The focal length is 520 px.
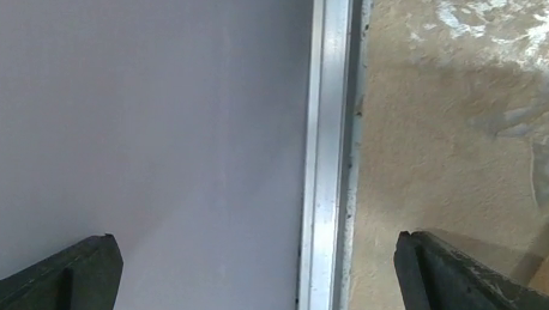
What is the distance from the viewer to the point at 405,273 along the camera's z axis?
151mm

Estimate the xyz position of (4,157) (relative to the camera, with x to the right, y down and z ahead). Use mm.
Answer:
(-60, 1, 115)

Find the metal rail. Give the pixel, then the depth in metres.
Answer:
(329,105), 0.163 metres

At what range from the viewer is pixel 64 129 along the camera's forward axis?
125 millimetres

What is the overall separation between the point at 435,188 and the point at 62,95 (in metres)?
0.103

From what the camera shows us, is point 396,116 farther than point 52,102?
Yes

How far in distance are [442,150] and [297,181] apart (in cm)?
5.3

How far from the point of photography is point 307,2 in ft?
0.531

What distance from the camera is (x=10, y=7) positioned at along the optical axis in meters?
0.109

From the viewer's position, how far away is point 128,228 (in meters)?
0.149

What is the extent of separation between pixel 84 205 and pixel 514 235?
11.5 centimetres

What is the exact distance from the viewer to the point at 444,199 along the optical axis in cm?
14.8

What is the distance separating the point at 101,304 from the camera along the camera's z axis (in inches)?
5.25

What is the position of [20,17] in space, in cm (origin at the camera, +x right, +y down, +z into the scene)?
(-5.4, -3.0, 11.1)

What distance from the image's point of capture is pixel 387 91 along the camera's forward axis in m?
0.150

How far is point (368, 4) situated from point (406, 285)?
0.271 feet

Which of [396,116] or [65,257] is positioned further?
[396,116]

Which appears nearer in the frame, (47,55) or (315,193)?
(47,55)
